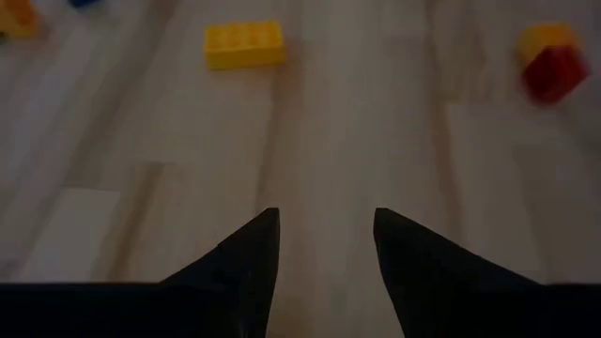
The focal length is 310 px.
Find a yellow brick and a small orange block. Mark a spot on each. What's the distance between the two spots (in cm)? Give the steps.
Yellow brick: at (242, 45), depth ≈ 24.7 cm
Small orange block: at (20, 19), depth ≈ 26.4 cm
Offset across the image ≈ 20.0 cm
Depth offset = 26.4 − 24.7 = 1.7 cm
Distance = √(offset across the image² + depth offset²) = √(20.0² + 1.7²) = 20.1 cm
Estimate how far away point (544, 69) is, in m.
0.239
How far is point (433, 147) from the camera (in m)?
0.227
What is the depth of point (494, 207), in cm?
20.6
